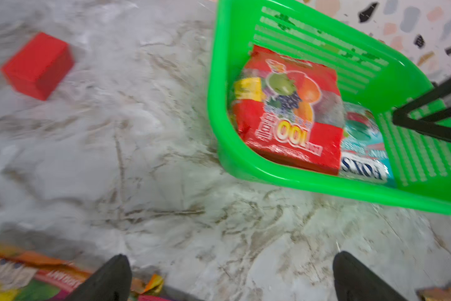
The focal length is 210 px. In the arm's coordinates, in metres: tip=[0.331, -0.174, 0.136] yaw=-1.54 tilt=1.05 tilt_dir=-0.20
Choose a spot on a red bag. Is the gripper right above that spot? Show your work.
Red bag: pixel (287, 110)
Where the gripper would land: (181, 271)
Error right in the picture ≈ 0.092 m
Error up in the picture ≈ 0.151 m
Picture right, in the arm's axes = (cos(yaw), sin(yaw)) = (cos(-1.54), sin(-1.54)) = (0.031, -1.000)
Picture up, in the arm's axes = (-sin(yaw), cos(yaw)) = (1.000, 0.031)
Move = error right * picture right + error up * picture up = 0.092 * (0.031, -1.000) + 0.151 * (1.000, 0.031) = (0.154, -0.087) m
Target = tip + move = (0.331, -0.174) + (0.154, -0.087) = (0.485, -0.261) m
Length of the move = sqrt(0.154^2 + (-0.087)^2) = 0.177 m
Lined up (within 0.02 m)? 0.177 >= 0.02, so no
